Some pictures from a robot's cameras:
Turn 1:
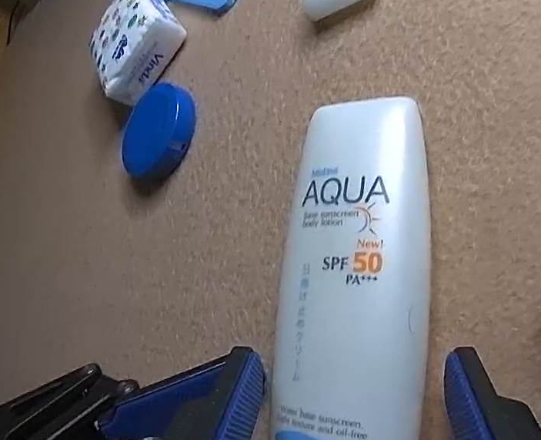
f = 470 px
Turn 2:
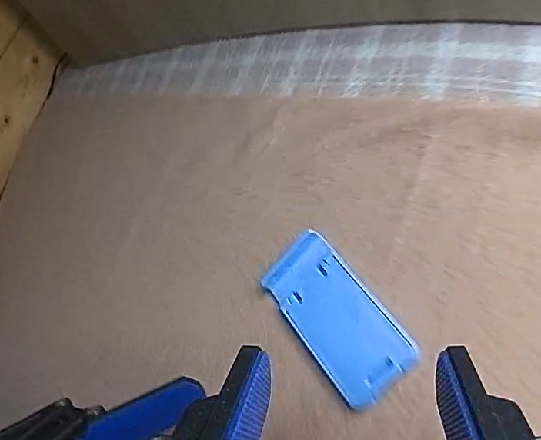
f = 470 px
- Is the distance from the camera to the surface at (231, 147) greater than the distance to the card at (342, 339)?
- yes
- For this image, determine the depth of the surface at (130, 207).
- approximately 13.3 inches
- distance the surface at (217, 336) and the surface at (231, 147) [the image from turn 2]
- approximately 4.5 inches
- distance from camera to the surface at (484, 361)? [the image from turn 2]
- approximately 6.1 inches
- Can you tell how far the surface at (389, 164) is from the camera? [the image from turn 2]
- approximately 8.4 inches
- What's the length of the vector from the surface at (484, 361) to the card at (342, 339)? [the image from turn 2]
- approximately 2.4 inches
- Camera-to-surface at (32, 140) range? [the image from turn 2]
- approximately 22.0 inches
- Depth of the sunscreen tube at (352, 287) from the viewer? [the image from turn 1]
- approximately 4.8 inches
